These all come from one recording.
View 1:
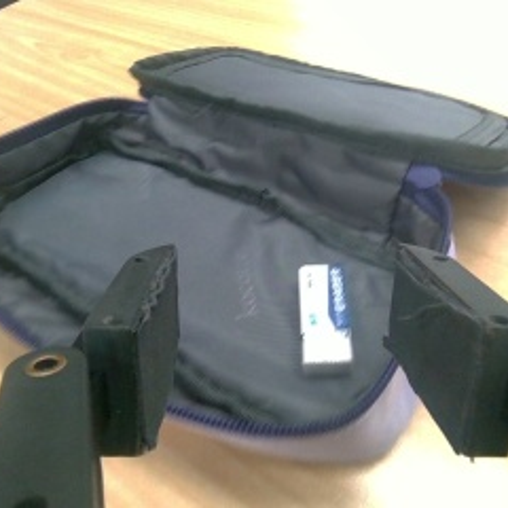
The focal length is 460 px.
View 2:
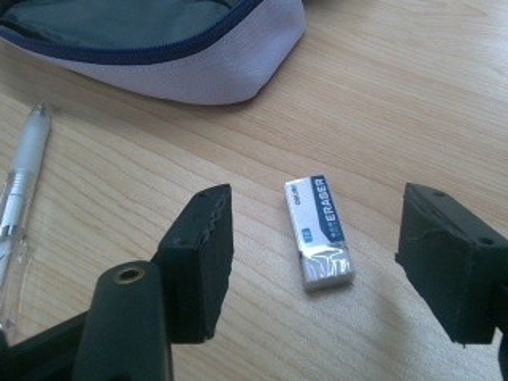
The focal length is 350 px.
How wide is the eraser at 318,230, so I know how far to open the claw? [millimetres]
17 mm.

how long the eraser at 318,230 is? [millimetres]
43 mm.

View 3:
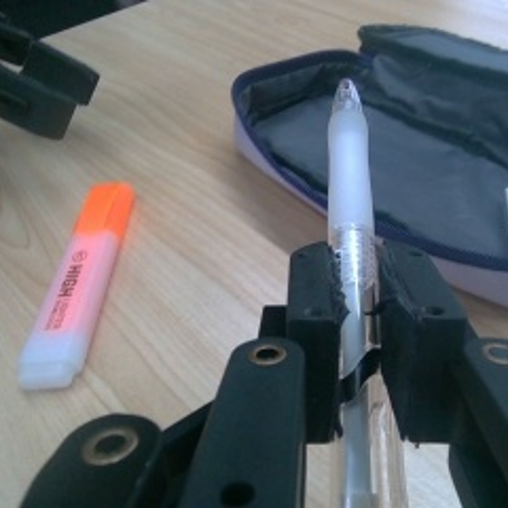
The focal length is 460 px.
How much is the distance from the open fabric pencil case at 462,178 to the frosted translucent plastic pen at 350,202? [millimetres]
179 mm.

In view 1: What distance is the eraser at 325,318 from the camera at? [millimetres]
169 mm.

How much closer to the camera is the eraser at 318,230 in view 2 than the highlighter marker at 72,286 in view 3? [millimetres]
83 mm.

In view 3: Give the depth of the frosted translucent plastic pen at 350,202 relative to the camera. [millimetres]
100 mm.

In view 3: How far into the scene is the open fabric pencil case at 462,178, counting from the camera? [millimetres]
260 mm.

